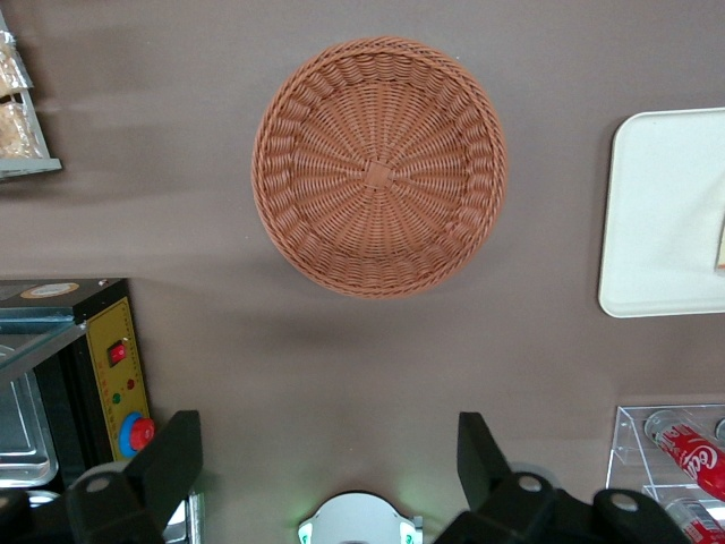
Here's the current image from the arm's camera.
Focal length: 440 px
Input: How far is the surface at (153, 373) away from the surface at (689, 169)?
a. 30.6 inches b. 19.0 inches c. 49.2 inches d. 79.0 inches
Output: a
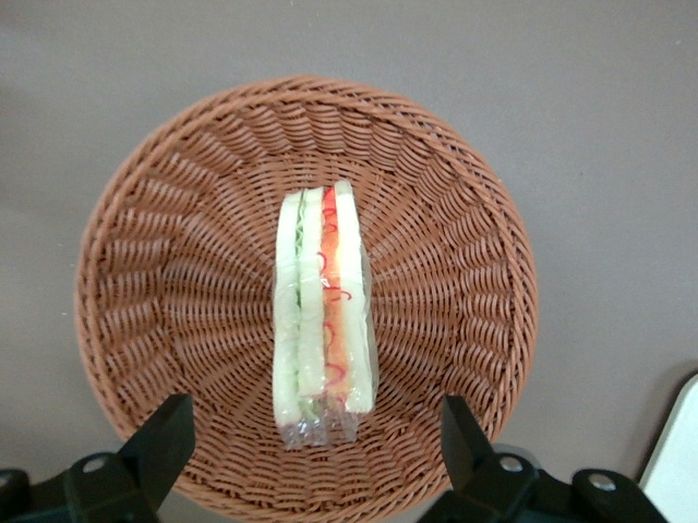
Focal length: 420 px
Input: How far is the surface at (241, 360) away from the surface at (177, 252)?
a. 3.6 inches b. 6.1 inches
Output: a
